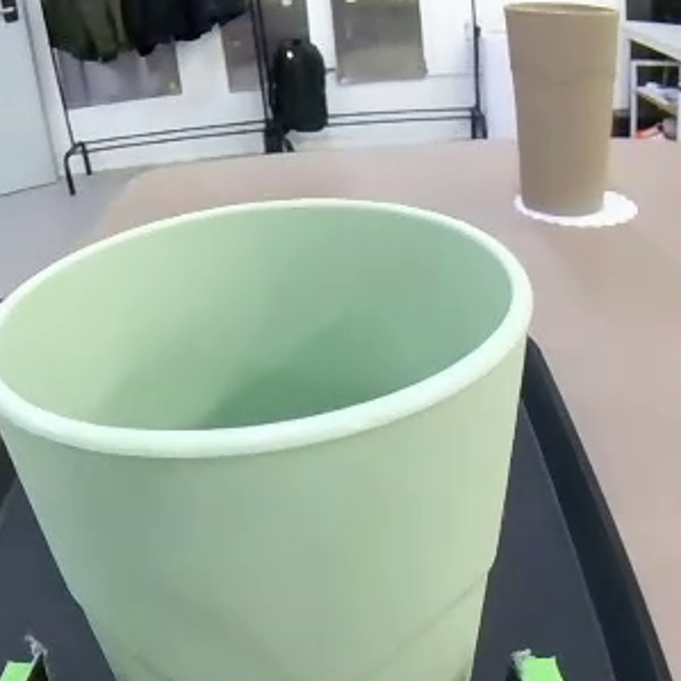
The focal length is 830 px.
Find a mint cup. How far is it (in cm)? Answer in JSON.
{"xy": [251, 399], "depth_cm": 17.6}
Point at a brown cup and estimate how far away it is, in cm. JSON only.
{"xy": [561, 44], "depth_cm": 49.5}
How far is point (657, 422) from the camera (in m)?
0.349
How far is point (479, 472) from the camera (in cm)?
10.7
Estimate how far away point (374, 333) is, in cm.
16.0
